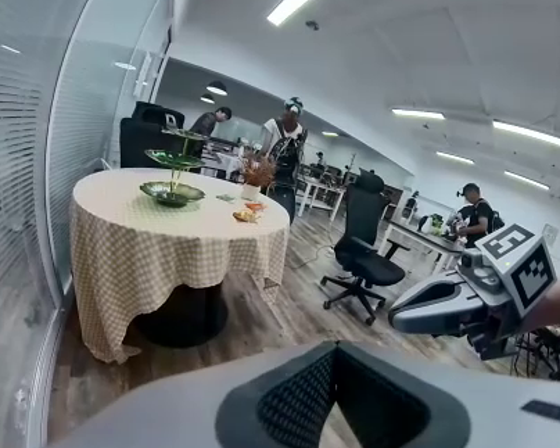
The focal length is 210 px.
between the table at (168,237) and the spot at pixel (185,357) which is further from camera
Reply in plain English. It's the spot at pixel (185,357).
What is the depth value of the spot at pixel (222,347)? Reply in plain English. Its depth is about 1.08 metres.
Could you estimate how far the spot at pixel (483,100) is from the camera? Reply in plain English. Roughly 2.53 metres.
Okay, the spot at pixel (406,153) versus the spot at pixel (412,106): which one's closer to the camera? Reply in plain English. Pretty sure it's the spot at pixel (412,106).
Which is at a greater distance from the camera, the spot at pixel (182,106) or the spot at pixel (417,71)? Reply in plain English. It would be the spot at pixel (182,106).
